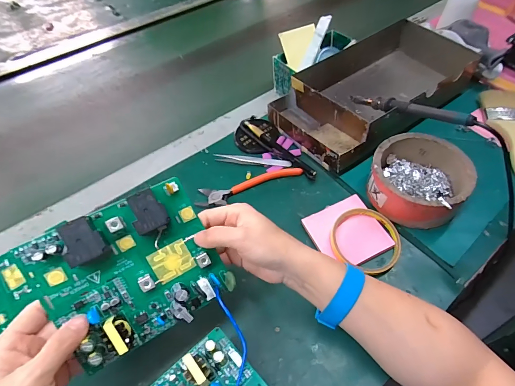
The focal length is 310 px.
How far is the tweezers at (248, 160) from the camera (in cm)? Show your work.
Opposite edges: (215, 157), (291, 163)
Actual size parallel to the image plane ≈ 11.4 cm
Size in the image = √((291 - 215)² + (163 - 157)²) = 76 px
Distance = focal length × actual size / size in the image = 310 × 11.4 / 76 = 46.5 cm
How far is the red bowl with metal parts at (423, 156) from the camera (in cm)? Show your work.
Opposite edges: (368, 180), (477, 180)
Actual size parallel to the image plane ≈ 14.5 cm
Size in the image = 477 - 368 = 109 px
Distance = focal length × actual size / size in the image = 310 × 14.5 / 109 = 41.2 cm
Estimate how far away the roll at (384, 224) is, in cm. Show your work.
Opposite edges: (330, 242), (401, 242)
Actual size parallel to the image plane ≈ 8.7 cm
Size in the image = 401 - 330 = 71 px
Distance = focal length × actual size / size in the image = 310 × 8.7 / 71 = 38.0 cm
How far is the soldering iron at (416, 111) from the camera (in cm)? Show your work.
Opposite edges: (350, 97), (477, 120)
Actual size parallel to the image plane ≈ 17.9 cm
Size in the image = √((477 - 350)² + (120 - 97)²) = 129 px
Distance = focal length × actual size / size in the image = 310 × 17.9 / 129 = 43.0 cm
